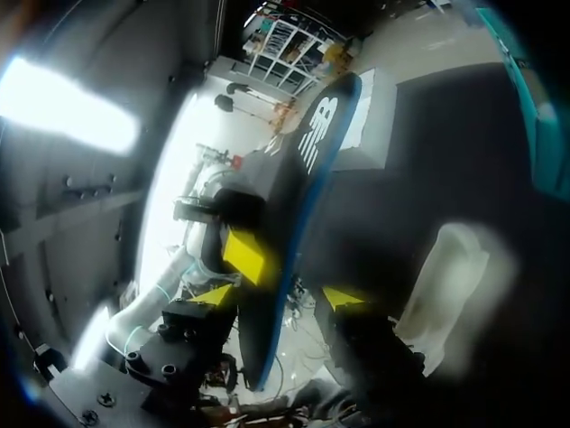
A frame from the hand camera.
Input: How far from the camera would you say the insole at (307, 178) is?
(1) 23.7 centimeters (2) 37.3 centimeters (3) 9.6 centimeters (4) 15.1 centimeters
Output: (3) 9.6 centimeters
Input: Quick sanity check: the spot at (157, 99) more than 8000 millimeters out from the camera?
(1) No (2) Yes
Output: (1) No
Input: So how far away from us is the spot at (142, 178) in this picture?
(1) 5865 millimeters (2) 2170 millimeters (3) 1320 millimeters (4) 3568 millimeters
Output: (4) 3568 millimeters
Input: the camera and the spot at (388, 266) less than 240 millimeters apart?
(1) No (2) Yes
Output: (1) No
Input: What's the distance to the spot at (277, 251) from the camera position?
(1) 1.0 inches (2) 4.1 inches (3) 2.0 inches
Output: (2) 4.1 inches
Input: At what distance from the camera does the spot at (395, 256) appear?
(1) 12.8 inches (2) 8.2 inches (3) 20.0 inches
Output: (1) 12.8 inches
